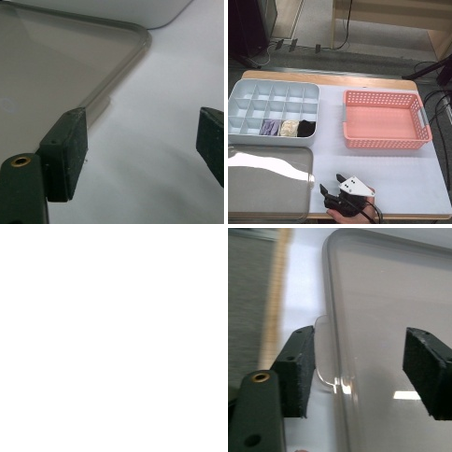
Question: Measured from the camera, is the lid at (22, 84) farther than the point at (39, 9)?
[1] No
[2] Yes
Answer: [1]

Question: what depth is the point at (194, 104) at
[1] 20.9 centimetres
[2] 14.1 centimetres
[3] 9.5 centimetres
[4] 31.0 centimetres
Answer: [2]

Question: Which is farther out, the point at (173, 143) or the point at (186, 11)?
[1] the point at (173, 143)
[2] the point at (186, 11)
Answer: [2]

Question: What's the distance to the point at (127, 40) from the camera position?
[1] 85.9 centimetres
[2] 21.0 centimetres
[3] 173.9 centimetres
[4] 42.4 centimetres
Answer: [2]

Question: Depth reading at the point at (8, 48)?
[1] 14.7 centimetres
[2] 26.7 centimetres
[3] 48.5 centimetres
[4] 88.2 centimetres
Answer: [2]

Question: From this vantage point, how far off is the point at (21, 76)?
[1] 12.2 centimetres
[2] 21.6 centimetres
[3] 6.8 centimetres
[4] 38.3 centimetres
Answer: [2]

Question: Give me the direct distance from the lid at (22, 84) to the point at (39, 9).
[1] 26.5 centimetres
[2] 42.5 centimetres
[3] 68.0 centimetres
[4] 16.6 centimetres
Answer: [4]

